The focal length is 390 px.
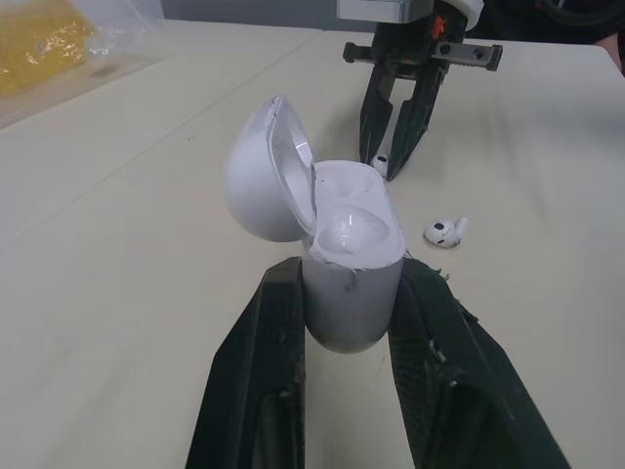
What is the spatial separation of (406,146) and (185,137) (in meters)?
0.20

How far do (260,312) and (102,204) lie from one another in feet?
0.79

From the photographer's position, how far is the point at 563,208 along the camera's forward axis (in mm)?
244

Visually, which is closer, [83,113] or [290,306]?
[290,306]

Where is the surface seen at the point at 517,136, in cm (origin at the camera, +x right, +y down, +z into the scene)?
(17.1, -8.3, 31.9)

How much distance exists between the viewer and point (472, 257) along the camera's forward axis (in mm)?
212

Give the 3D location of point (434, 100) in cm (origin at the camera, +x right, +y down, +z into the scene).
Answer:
(8.0, -8.9, 25.1)

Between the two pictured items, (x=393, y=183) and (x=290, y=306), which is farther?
(x=393, y=183)

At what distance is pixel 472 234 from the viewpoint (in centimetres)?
22.5

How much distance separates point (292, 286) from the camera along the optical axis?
0.08 m

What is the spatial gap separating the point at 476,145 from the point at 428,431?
0.29 m

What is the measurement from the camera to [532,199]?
0.25 meters

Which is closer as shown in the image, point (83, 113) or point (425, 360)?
point (425, 360)

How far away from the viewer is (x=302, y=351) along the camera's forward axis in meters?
0.06

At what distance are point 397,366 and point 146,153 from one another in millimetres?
301

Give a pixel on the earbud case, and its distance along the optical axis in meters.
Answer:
[347,283], 0.072 meters

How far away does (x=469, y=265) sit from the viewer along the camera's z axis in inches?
8.15

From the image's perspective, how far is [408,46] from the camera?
23.6cm
